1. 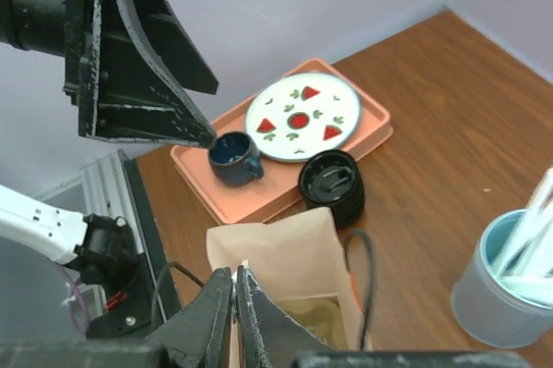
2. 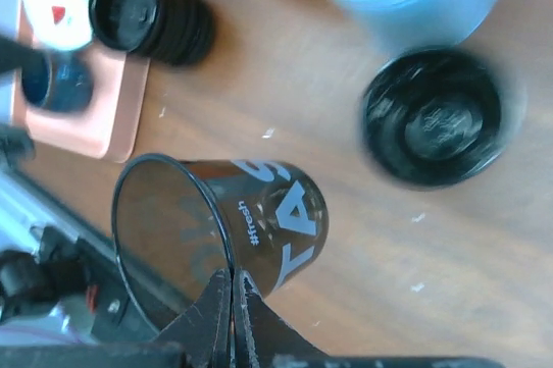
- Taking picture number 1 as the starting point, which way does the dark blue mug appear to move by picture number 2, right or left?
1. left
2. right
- 1. left
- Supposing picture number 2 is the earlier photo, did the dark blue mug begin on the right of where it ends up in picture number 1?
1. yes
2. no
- 2. no
